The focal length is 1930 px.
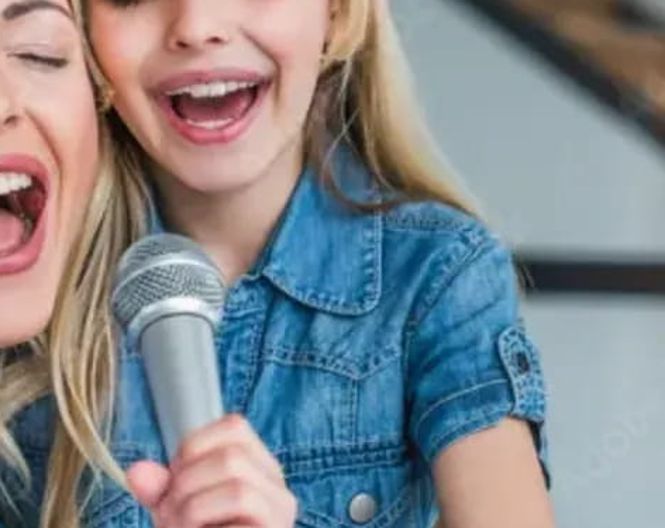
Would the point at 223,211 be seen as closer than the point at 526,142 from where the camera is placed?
Yes

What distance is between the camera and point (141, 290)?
852 millimetres

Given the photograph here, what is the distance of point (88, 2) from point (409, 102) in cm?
21

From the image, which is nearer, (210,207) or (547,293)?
(210,207)

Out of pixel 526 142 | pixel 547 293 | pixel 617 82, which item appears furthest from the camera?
pixel 526 142

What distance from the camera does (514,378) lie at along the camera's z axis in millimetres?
1041

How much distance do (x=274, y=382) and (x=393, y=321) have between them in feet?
0.26

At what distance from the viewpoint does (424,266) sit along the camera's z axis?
1.08 metres

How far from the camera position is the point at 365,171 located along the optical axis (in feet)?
3.77

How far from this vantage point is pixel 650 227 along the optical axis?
151 inches

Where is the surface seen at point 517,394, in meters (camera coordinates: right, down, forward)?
(0.10, 0.07, 1.04)

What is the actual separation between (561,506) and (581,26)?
101 cm

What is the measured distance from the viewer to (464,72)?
4022 millimetres

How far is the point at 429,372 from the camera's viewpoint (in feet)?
3.49

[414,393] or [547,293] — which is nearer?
[414,393]

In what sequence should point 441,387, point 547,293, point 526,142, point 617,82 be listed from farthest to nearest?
1. point 526,142
2. point 617,82
3. point 547,293
4. point 441,387

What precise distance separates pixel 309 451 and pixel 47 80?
0.26m

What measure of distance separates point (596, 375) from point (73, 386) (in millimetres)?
2932

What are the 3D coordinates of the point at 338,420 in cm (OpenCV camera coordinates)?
(0, 9, 108)

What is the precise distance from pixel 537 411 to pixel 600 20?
267 cm

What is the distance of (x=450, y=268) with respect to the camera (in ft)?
3.53

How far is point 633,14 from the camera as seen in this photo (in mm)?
3827

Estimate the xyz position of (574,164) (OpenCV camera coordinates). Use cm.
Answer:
(48, -20, 391)
